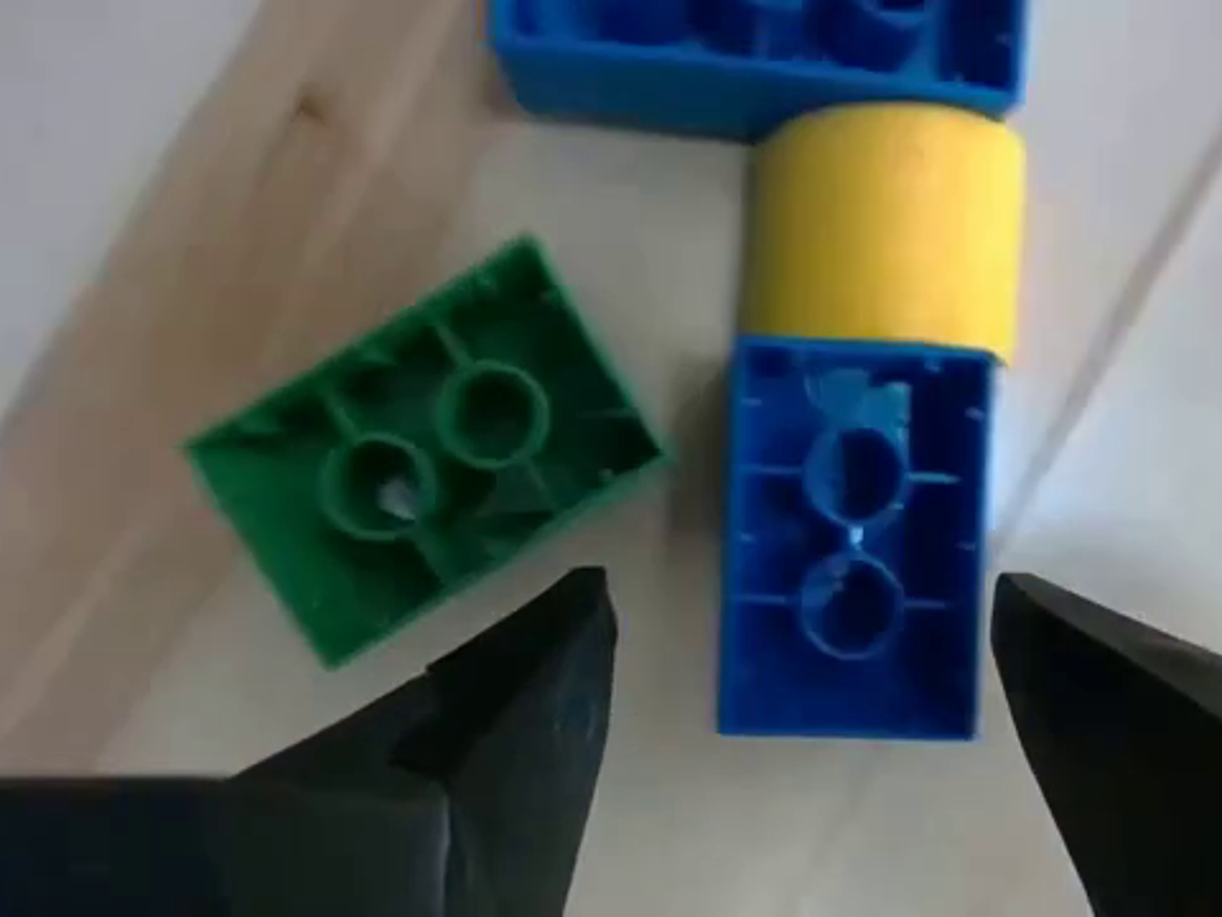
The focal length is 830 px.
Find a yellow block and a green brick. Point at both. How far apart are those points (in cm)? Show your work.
Yellow block: at (887, 233), depth ≈ 10.1 cm
Green brick: at (428, 444), depth ≈ 10.3 cm
Offset in the image plane ≈ 6.2 cm
Depth offset = 10.3 - 10.1 = 0.2 cm
Total distance = sqrt(offset in the image plane^2 + depth offset^2) = sqrt(6.2^2 + 0.2^2) = 6.2 cm
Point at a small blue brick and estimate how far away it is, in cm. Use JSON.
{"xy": [854, 574], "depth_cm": 10.1}
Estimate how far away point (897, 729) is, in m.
0.100
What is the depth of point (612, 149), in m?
0.120
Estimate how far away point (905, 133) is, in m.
0.101
